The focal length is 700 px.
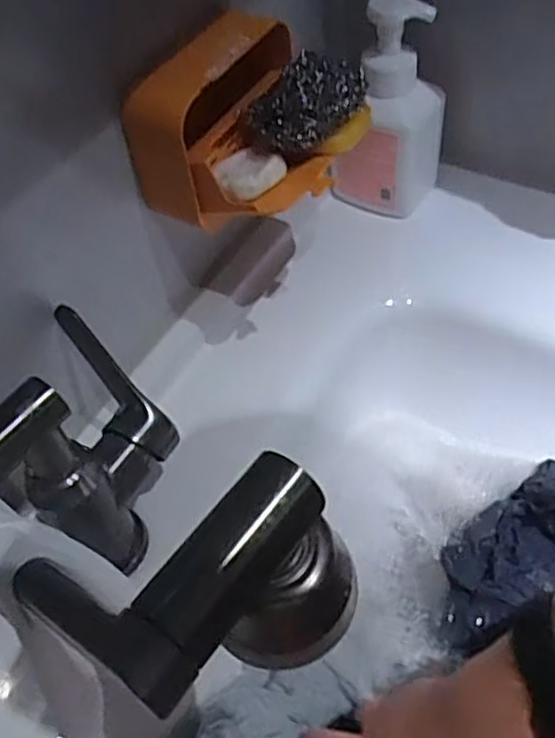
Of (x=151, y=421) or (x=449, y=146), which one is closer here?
(x=151, y=421)

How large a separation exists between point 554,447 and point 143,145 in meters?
0.378

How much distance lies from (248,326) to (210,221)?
5.09 inches

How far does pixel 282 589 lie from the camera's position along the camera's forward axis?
0.232 meters

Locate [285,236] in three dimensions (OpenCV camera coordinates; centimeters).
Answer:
(0.7, -11.5, 60.9)

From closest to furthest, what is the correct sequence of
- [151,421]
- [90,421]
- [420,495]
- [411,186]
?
1. [151,421]
2. [90,421]
3. [420,495]
4. [411,186]

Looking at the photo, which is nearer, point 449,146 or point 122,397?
point 122,397

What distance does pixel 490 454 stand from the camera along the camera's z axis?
1.848ft

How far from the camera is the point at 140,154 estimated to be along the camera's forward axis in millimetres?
435

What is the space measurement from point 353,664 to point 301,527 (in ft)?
0.936

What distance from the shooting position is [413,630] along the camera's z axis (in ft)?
1.581

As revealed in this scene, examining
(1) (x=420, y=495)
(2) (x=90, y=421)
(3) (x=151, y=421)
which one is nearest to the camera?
(3) (x=151, y=421)

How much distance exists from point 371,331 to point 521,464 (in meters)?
0.158

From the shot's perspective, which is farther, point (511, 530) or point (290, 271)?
point (290, 271)

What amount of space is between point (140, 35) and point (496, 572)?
0.448m

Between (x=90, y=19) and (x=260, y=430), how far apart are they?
0.318 metres

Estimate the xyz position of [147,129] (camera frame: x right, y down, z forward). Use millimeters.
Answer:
(-78, -144, 418)

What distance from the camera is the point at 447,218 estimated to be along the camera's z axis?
24.18 inches

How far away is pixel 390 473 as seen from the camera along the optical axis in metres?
0.558

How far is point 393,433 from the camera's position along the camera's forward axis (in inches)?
22.72

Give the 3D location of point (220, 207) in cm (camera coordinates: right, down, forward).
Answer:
(-3.6, -10.1, 43.5)

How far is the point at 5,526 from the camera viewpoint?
0.258 m

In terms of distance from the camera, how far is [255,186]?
0.422 m
